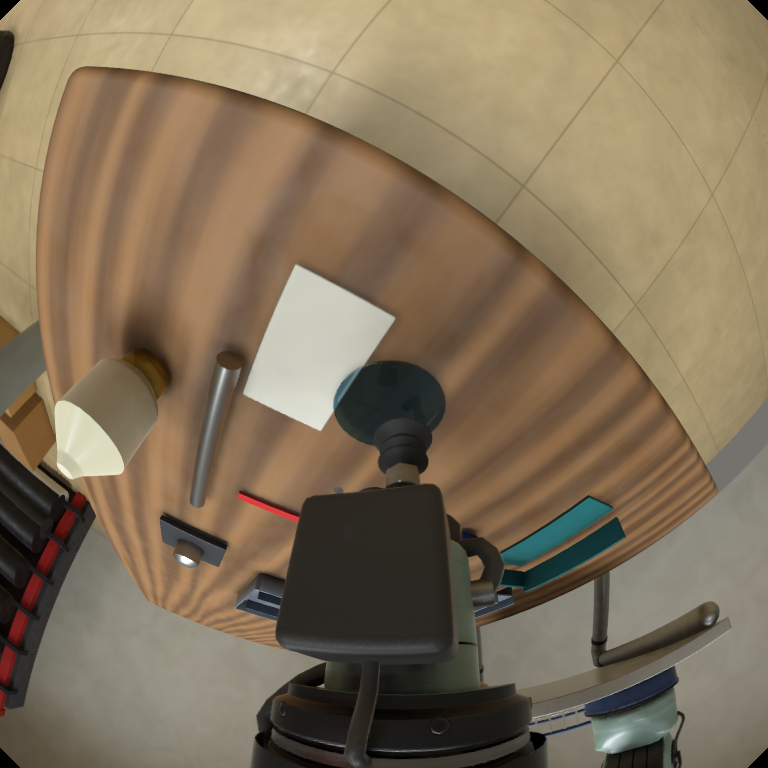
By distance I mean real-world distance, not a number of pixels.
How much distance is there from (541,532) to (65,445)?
15.15 inches

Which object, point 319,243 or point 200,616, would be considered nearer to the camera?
point 319,243

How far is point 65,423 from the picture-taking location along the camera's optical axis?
103mm

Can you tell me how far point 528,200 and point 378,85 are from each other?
51.1cm

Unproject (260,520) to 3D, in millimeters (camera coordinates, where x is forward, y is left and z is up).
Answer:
(278, 121, -134)

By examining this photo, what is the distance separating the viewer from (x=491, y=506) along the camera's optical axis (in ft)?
0.816

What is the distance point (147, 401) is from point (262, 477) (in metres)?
0.115

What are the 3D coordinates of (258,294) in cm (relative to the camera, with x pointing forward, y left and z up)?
(14.8, 6.3, 4.5)

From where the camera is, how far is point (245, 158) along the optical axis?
0.108 metres

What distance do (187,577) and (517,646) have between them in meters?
4.386

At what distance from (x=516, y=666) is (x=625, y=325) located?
4.262m

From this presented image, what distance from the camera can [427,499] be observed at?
2.36 inches

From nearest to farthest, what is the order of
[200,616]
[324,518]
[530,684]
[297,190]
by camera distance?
[324,518] < [297,190] < [200,616] < [530,684]

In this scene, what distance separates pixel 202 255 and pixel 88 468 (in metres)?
0.127

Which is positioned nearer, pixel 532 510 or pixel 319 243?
pixel 319 243

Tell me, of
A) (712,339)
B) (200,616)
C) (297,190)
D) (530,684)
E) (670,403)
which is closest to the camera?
(297,190)

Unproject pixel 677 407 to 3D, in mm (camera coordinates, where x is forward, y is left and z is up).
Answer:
(1125, -1483, -119)

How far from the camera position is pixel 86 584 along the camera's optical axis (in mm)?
2009

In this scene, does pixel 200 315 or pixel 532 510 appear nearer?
pixel 200 315

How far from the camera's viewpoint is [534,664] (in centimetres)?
249.3

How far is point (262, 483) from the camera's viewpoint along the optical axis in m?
0.240

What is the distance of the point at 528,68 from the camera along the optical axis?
485 mm

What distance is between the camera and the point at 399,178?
11.6 centimetres
